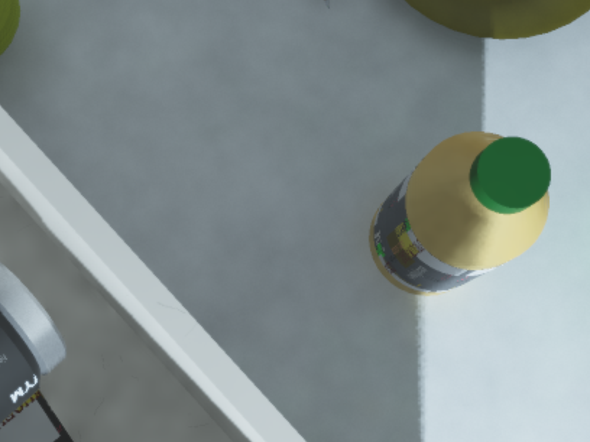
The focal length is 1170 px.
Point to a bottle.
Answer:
[462, 213]

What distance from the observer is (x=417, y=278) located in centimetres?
59.9

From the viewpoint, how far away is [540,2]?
670mm

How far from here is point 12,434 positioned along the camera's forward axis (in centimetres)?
54.8

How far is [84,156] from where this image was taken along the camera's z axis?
0.64m
